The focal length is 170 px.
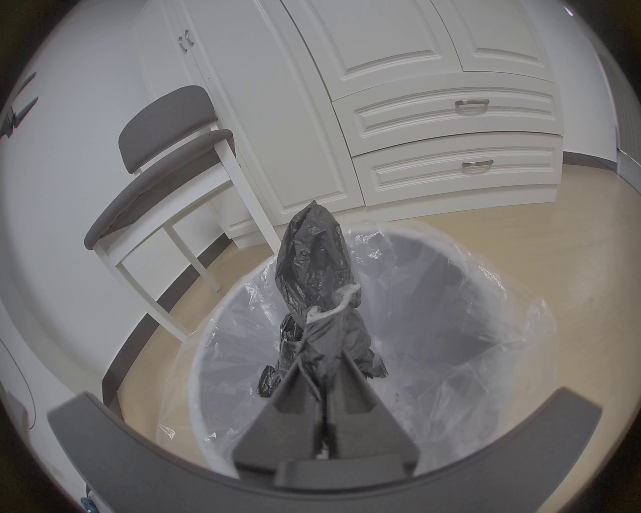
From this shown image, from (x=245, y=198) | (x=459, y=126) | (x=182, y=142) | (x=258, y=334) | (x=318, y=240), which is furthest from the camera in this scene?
(x=182, y=142)

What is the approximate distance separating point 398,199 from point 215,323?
2.004 ft

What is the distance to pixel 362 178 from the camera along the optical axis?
0.54 m

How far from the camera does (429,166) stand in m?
0.45

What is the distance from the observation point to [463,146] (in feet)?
1.20

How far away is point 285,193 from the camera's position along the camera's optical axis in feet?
2.18

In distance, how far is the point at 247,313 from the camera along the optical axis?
17.4 cm

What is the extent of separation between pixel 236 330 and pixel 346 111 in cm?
58.7

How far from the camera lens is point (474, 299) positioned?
3.12 inches

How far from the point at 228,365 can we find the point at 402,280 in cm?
18.4

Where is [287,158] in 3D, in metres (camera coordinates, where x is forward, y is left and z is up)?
(0.567, 0.116, 0.352)

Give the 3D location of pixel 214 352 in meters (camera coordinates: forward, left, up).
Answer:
(0.130, 0.096, -0.087)

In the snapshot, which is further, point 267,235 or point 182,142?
point 182,142

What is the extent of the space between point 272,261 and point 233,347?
10.4 centimetres

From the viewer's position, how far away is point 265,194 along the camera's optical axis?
692 mm

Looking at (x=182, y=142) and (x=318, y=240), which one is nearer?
(x=318, y=240)

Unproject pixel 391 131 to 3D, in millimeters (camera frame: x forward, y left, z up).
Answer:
(415, -208, 367)

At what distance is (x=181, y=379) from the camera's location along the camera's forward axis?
14.53 inches

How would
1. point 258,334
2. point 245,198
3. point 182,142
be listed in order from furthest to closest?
point 182,142
point 245,198
point 258,334

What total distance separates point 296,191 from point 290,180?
5.1 centimetres

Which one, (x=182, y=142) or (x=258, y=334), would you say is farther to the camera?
(x=182, y=142)

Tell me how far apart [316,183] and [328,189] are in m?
0.05

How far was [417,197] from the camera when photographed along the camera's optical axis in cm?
52.9
